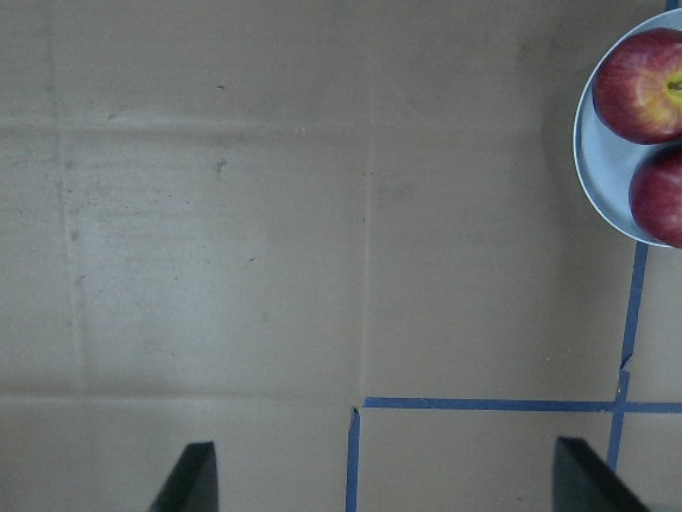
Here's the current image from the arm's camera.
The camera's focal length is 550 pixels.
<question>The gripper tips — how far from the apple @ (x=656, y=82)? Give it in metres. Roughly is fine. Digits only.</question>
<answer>0.33</answer>
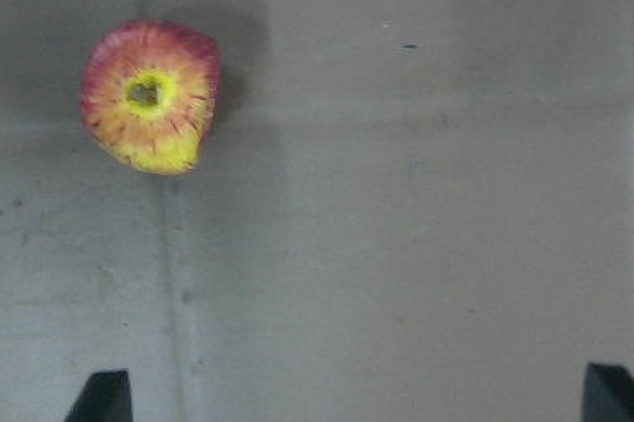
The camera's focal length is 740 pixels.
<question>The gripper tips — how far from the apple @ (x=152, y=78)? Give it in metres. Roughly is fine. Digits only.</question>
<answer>0.19</answer>
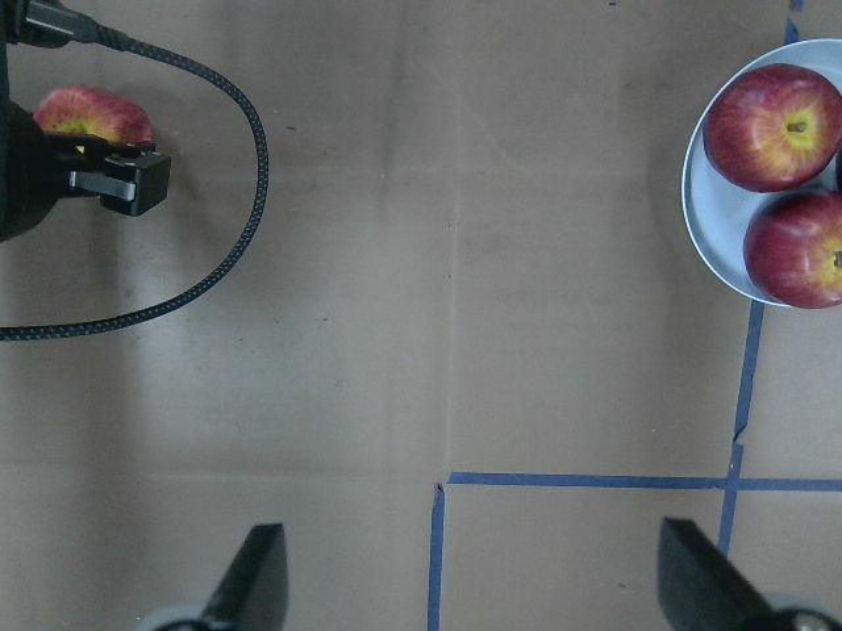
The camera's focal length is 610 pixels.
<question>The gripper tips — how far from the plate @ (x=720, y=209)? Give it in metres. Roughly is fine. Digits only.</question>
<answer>0.37</answer>
